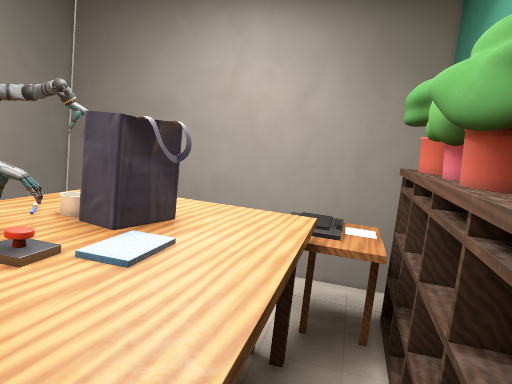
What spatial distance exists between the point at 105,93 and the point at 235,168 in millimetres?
1427

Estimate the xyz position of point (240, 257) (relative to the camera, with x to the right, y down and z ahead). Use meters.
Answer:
(-0.048, 0.201, 1.217)

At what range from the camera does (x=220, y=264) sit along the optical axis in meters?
1.130

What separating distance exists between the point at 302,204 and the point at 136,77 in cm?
187.7

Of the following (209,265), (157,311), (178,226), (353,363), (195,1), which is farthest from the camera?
(195,1)

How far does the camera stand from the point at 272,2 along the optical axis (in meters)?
3.221

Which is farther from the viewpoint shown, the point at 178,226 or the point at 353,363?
the point at 353,363

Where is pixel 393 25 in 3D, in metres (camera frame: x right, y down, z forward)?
(1.049, -1.270, 3.020)

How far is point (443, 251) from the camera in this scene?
155.8 centimetres

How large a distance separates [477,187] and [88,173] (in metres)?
1.293

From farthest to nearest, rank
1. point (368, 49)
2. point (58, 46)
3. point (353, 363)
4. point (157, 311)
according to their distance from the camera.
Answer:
point (58, 46)
point (368, 49)
point (353, 363)
point (157, 311)

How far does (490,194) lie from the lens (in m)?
1.062

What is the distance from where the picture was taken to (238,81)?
3354 mm

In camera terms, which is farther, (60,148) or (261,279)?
(60,148)

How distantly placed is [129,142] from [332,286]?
2.378m

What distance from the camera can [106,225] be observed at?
1379mm

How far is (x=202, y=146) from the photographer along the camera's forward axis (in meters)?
3.490

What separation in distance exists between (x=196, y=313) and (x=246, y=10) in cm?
303.0

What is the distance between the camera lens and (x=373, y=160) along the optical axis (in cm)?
315.3

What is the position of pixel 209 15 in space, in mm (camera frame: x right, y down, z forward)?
(-394, -1497, 3358)

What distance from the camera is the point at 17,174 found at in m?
1.199

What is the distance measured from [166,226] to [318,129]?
2.027m

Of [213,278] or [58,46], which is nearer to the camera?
[213,278]
